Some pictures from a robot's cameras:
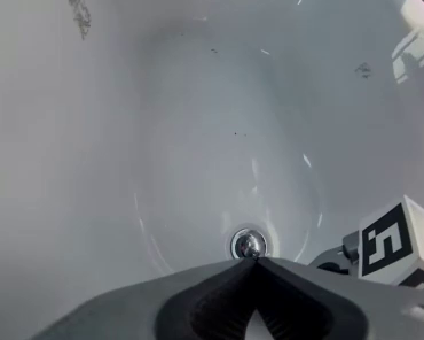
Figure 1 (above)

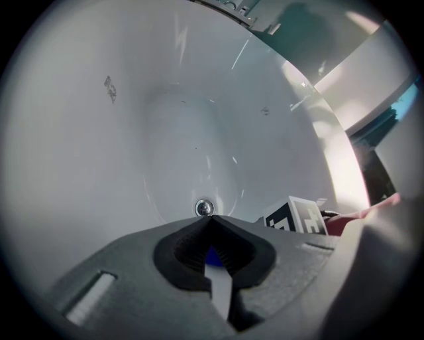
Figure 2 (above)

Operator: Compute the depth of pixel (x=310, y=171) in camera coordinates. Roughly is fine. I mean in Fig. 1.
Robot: Somewhere near 35 cm.
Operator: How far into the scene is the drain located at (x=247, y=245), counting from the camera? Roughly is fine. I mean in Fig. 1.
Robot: 29 cm from the camera.
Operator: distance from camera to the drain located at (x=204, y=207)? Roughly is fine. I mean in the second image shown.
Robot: 33 cm, roughly.
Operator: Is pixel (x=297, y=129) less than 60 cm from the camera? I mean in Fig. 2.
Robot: Yep.
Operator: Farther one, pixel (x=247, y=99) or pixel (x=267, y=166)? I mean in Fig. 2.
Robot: That's pixel (x=247, y=99).
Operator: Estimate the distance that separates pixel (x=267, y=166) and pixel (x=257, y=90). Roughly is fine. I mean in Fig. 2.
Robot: Approximately 35 cm.
